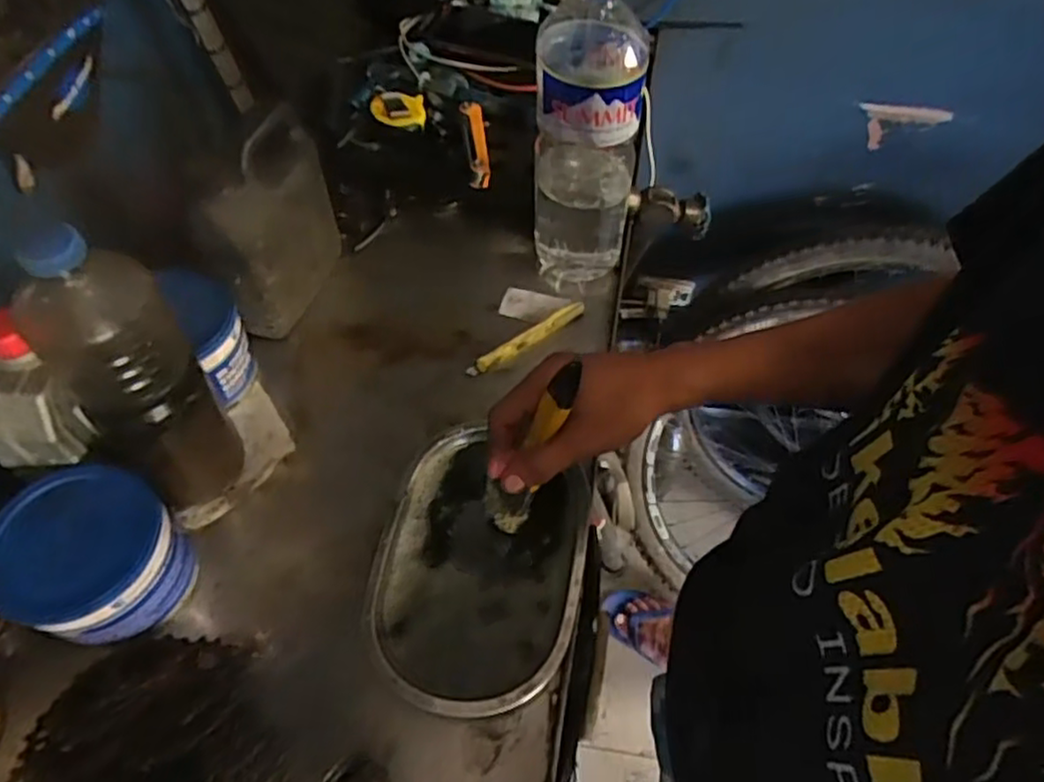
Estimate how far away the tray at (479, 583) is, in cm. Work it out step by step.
Edge pixels: (478, 424), (478, 720)
Actual size ≈ 23.2 cm
Apparent size = 720 − 424 = 296 px
Focal length ≈ 700 px
Distance from the camera = focal length × actual size ÷ apparent size = 700 × 23.2 ÷ 296 = 54.9 cm
